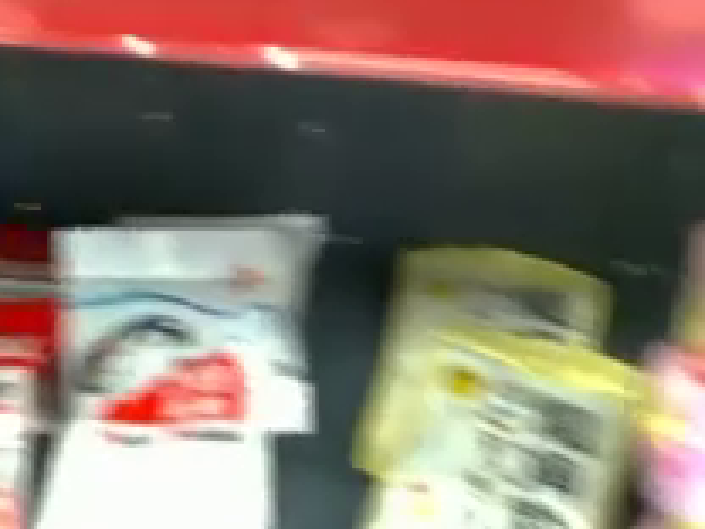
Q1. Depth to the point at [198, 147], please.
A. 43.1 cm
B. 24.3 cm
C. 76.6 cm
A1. C

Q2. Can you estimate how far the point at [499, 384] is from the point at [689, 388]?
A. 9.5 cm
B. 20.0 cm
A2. B

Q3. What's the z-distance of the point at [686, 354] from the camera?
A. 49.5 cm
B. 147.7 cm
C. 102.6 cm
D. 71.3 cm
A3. A

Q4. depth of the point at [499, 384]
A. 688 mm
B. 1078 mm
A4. A

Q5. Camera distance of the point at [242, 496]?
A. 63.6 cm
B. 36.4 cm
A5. A

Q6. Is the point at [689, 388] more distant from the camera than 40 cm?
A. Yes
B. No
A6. A

